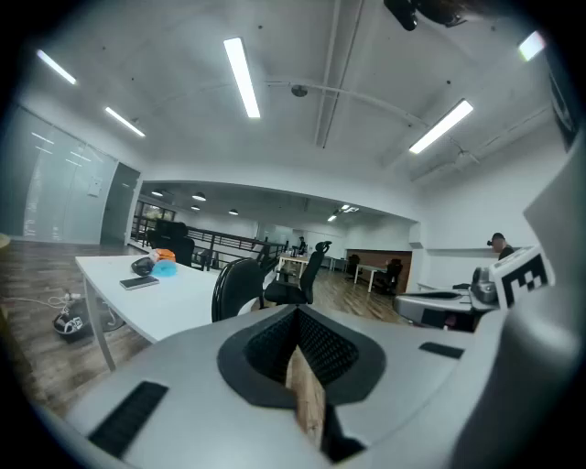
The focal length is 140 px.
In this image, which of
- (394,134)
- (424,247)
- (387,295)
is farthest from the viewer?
(387,295)

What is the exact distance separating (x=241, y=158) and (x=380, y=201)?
349.9 centimetres

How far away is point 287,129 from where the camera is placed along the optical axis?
274.4 centimetres

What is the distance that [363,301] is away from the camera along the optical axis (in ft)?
9.600

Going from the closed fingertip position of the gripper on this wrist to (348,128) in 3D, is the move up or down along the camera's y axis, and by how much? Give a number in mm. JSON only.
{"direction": "up", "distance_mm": 2284}

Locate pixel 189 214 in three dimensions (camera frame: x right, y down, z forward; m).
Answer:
(-4.572, -0.916, 5.075)

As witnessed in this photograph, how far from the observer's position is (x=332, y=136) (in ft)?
8.749

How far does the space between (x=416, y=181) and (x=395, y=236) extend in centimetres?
177.8

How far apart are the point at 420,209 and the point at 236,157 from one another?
4915mm

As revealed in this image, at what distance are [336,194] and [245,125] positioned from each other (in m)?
2.780

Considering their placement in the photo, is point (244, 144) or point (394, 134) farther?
point (244, 144)

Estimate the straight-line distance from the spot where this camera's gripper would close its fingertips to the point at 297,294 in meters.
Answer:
1.621

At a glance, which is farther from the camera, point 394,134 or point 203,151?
point 203,151

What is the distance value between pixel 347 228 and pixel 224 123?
5375mm

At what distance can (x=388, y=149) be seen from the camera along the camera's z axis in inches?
99.24

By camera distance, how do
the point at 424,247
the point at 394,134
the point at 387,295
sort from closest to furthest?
the point at 394,134
the point at 424,247
the point at 387,295

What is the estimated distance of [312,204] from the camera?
5.404 meters

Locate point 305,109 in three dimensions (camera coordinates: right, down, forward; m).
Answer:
(0.194, -2.474, 2.141)

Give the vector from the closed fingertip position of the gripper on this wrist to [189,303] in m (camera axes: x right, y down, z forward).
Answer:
(-0.429, 0.215, 0.327)

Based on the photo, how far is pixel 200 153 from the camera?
9.977 feet

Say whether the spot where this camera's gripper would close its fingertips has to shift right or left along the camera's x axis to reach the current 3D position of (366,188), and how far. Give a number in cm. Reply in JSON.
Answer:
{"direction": "right", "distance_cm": 166.0}

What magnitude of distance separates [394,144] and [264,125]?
2.979 meters

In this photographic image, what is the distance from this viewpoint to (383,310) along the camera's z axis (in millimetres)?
2432

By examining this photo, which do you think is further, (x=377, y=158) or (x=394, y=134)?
(x=377, y=158)

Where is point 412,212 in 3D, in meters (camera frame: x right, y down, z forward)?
(2.978, -0.612, 2.885)

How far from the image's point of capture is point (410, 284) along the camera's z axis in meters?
2.919

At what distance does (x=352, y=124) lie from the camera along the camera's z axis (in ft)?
7.242
